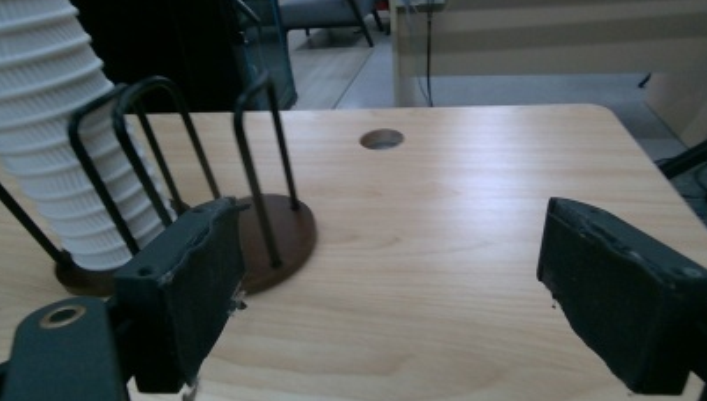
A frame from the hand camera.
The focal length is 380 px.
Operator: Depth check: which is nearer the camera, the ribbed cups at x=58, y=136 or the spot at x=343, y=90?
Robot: Closer: the ribbed cups at x=58, y=136
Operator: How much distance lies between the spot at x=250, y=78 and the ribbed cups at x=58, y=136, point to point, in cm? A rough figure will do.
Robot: It comes to 152 cm.
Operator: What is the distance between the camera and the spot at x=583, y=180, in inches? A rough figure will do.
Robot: It's 13 in away.
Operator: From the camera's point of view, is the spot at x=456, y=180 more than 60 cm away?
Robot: no
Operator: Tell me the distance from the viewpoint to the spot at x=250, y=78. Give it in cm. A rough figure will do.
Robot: About 164 cm.
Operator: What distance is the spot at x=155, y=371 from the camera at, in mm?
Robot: Approximately 69 mm.
